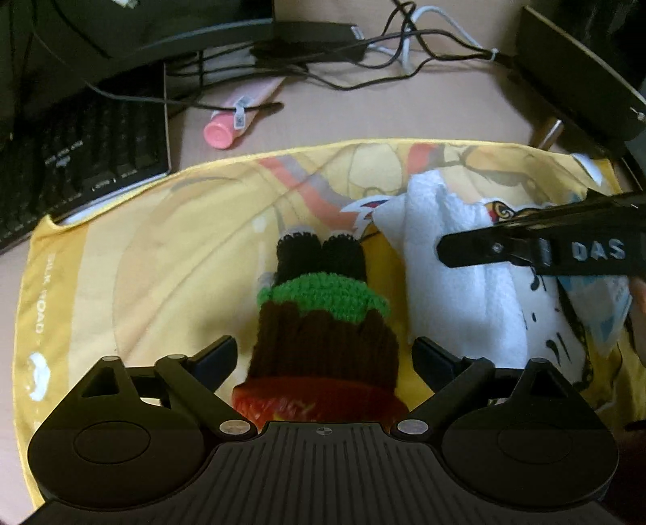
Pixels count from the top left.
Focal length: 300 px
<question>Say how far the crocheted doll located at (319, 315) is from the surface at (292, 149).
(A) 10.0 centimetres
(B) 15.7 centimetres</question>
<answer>B</answer>
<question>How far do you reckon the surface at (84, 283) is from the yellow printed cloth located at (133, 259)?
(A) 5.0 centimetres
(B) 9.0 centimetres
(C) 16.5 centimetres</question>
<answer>A</answer>
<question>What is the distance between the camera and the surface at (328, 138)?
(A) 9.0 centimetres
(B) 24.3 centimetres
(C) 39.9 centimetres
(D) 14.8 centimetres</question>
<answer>B</answer>
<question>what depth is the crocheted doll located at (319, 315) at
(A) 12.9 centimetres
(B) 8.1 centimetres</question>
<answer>A</answer>
